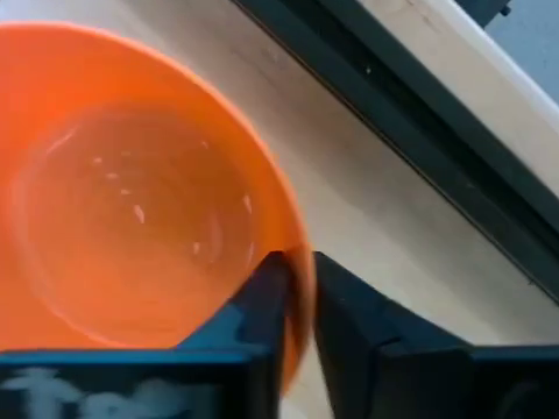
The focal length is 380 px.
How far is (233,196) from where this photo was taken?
0.421 feet

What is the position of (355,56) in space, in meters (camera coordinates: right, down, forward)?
(0.021, -0.043, 0.107)

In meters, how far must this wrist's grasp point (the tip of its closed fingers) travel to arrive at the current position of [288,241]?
0.010

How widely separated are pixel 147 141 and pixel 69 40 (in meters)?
0.040

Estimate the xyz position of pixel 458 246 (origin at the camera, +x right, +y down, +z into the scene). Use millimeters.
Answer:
(62, 13, 134)

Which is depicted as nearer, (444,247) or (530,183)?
(530,183)

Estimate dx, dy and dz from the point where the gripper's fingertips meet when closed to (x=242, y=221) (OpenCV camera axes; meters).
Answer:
(-0.020, -0.014, 0.021)

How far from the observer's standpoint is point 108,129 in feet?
0.404

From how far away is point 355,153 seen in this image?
126 mm

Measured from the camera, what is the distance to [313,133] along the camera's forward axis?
12.6 cm

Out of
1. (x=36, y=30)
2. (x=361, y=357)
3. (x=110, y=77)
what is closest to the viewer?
(x=361, y=357)

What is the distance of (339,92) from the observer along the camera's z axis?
11.6 cm

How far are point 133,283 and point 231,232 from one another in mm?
42

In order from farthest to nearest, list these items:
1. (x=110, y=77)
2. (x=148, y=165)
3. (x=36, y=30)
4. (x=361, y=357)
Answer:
1. (x=148, y=165)
2. (x=110, y=77)
3. (x=36, y=30)
4. (x=361, y=357)

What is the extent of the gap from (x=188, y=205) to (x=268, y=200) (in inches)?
1.13

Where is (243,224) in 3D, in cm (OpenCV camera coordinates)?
(-1.2, 0.5, 13.1)

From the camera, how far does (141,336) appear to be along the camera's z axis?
14.2 cm

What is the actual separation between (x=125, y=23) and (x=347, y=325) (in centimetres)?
11.4

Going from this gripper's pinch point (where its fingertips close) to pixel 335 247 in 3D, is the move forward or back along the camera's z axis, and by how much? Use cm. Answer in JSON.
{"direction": "forward", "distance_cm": 2.6}

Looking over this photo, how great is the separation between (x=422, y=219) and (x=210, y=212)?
73mm

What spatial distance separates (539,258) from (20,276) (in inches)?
6.88

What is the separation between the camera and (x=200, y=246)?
134 mm

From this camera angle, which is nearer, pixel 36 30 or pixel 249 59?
pixel 36 30

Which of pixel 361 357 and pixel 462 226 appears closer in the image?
pixel 361 357

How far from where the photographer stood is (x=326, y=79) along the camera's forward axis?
11.5 centimetres

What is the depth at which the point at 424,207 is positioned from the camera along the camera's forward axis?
0.131 metres

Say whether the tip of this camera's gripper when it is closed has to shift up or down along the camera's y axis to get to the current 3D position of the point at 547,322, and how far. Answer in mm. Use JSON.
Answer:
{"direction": "down", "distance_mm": 23}
